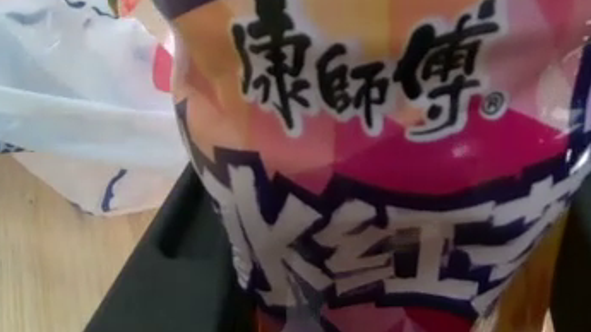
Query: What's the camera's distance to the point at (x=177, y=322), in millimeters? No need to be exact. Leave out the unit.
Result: 74
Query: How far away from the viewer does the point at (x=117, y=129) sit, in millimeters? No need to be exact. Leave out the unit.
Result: 201
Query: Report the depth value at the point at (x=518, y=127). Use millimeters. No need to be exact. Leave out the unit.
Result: 59
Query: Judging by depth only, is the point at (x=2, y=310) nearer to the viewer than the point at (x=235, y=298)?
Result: No.
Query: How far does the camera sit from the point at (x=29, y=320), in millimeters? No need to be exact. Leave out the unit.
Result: 199
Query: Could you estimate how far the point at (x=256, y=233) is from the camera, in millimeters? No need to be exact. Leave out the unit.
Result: 72
